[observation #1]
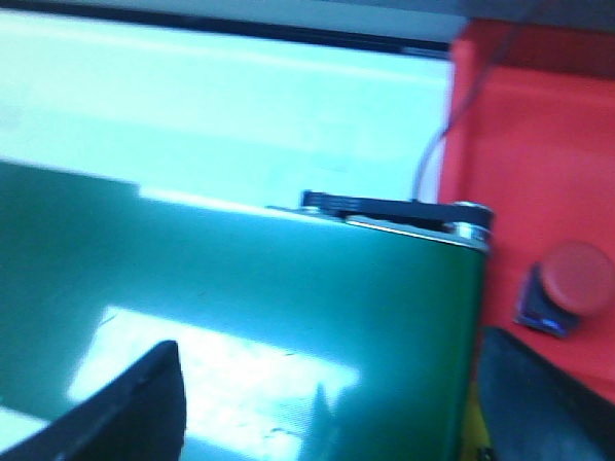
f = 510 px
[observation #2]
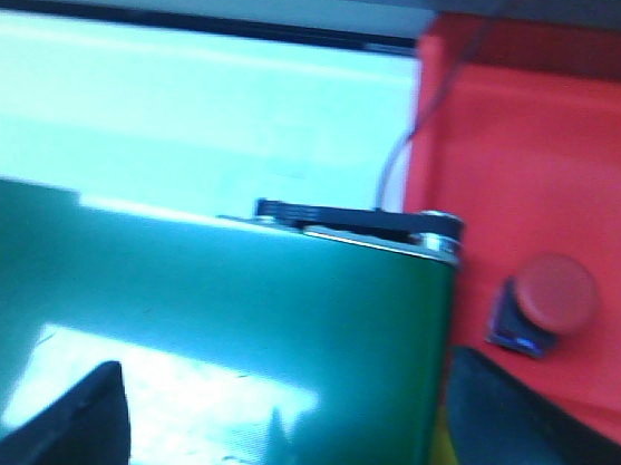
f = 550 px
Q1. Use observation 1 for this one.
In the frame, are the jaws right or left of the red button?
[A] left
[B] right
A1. A

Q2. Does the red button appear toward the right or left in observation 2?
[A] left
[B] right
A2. B

